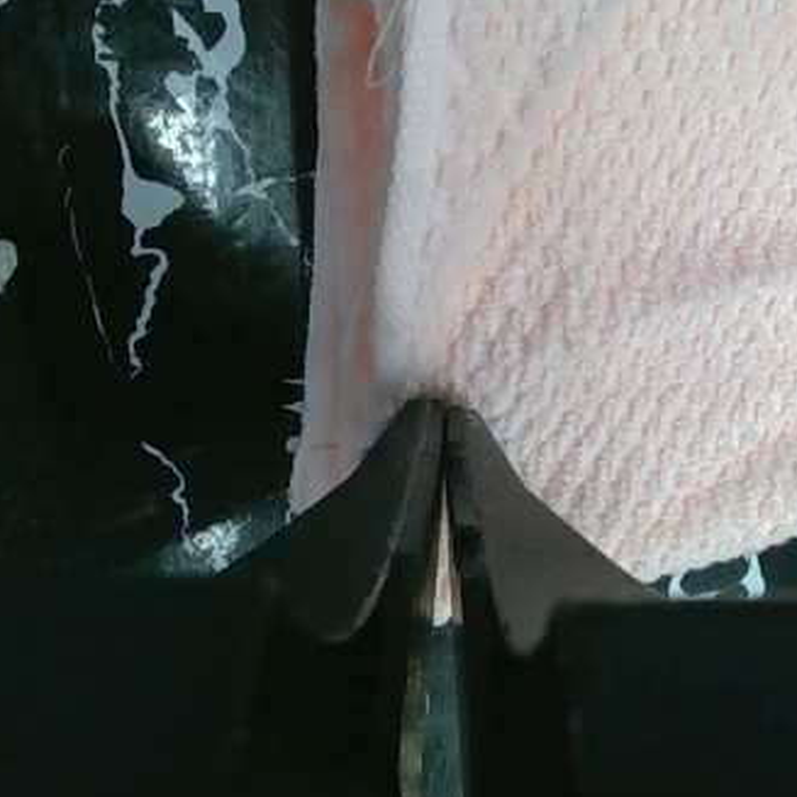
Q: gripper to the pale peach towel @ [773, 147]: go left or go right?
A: right
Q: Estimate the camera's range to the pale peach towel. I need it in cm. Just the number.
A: 15.8
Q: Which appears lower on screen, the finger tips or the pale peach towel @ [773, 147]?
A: the finger tips
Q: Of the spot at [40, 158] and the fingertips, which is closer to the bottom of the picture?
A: the fingertips
